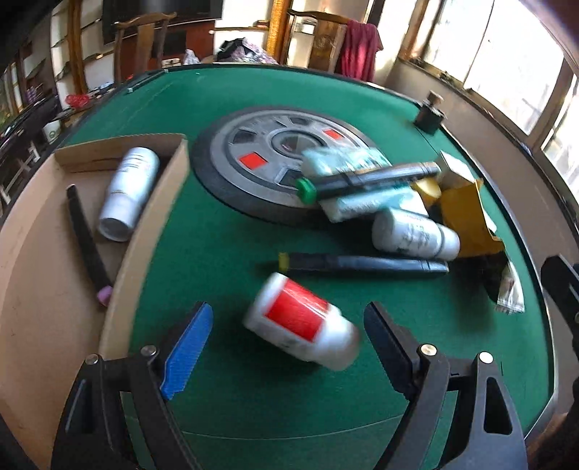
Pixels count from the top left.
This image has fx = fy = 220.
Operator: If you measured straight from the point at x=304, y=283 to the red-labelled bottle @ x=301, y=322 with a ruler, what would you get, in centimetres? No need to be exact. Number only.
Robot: 5
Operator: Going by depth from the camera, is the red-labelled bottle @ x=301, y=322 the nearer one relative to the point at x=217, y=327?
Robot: Yes.
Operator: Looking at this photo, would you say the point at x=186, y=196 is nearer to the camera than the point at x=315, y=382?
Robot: No.
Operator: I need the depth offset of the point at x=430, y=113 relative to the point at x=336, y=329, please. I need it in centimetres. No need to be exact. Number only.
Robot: 24
